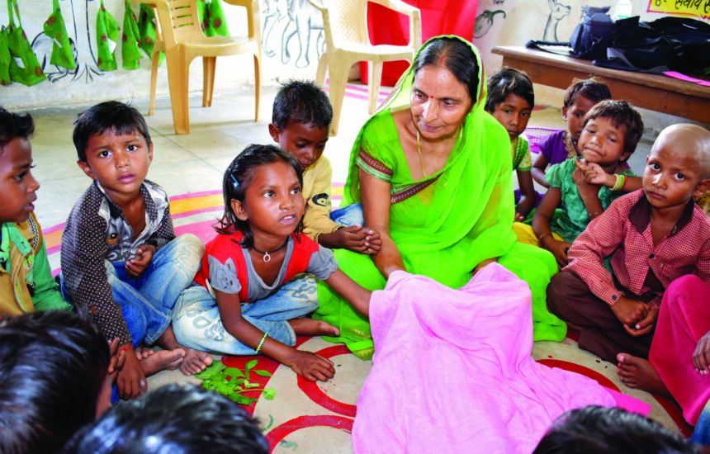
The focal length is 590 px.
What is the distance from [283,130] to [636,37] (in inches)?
117

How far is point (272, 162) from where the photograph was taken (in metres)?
1.91

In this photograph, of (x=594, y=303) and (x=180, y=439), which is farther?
(x=594, y=303)

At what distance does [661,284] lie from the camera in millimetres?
2281

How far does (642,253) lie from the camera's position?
2.28 metres

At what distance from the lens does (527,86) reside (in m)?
2.93

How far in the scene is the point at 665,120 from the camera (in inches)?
224

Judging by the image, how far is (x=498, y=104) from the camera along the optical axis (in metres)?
2.95

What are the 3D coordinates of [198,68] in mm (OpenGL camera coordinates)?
(-1611, 1637, -6051)

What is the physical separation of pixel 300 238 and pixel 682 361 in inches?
53.8

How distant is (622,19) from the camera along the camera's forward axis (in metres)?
4.19

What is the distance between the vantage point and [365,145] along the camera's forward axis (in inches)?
93.6

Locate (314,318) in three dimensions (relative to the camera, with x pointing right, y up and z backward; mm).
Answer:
(-167, -372, -2396)

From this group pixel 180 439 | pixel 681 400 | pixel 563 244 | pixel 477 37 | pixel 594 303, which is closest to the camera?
pixel 180 439

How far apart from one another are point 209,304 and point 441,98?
3.68 feet

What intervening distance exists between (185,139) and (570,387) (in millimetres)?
3638

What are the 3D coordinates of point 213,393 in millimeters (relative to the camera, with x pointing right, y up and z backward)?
(-186, -219, -772)

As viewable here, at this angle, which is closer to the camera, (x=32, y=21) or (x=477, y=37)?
(x=32, y=21)

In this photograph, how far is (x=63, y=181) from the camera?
141 inches

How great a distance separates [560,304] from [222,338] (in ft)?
4.46

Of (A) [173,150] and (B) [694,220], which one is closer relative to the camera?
(B) [694,220]

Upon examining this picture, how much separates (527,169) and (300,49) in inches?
172

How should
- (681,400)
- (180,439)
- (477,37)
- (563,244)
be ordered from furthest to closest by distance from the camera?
(477,37) → (563,244) → (681,400) → (180,439)
